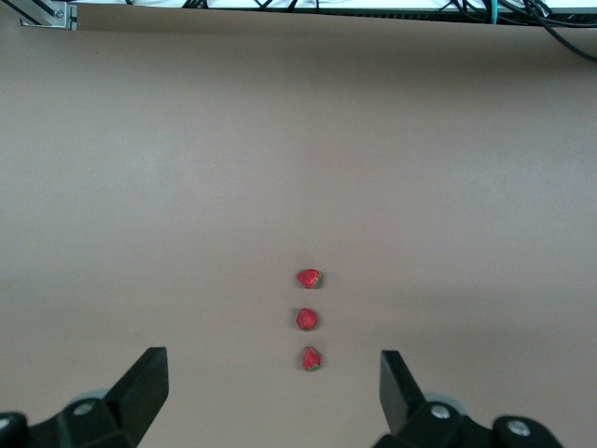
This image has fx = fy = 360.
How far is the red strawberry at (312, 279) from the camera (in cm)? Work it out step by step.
Actual size: about 3.9 cm
Edges: (297, 279), (321, 279)
Size in pixels = 321 - 297 = 24 px
Depth = focal length * actual size / size in pixels = 360 * 3.9 / 24 = 58.5 cm
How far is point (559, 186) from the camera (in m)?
0.569
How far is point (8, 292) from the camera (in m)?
0.593
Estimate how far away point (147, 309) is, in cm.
58.8
